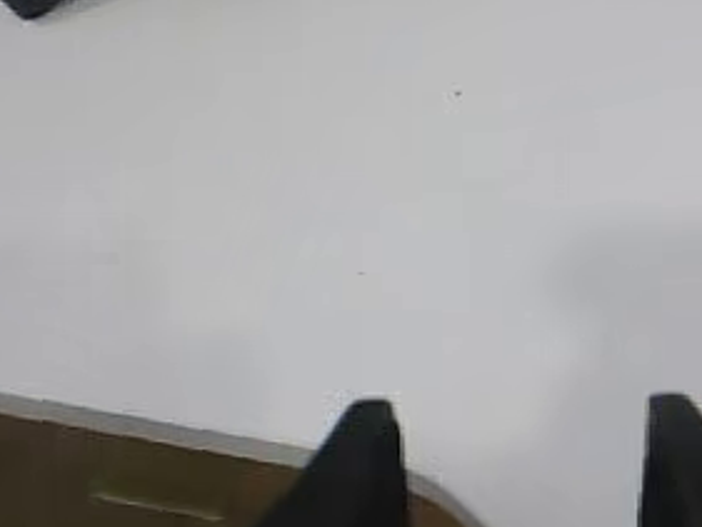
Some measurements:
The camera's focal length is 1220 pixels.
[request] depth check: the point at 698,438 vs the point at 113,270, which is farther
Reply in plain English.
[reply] Farther: the point at 113,270
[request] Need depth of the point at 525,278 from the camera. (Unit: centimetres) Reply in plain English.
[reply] Approximately 40.4 cm.
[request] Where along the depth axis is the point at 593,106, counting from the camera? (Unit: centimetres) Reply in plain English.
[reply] It's about 44.1 cm away.
